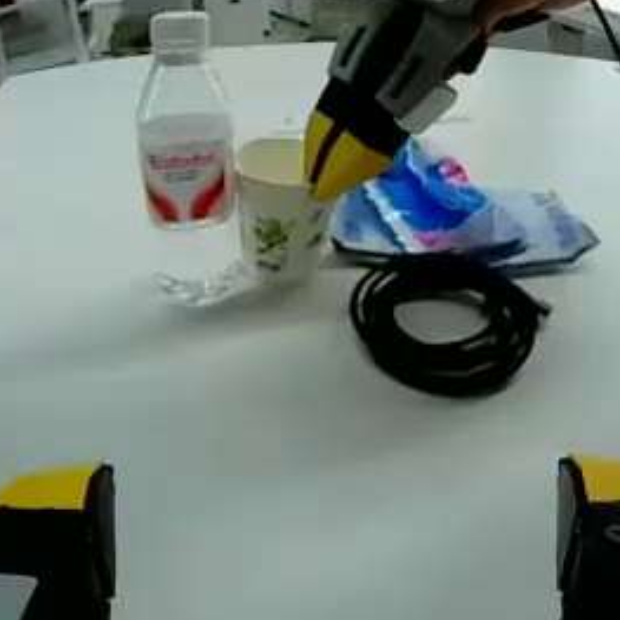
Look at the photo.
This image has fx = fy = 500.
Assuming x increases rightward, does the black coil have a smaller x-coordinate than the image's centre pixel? No.
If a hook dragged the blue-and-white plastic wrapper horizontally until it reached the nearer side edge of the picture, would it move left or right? Right.
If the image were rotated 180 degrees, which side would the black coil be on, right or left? Left.
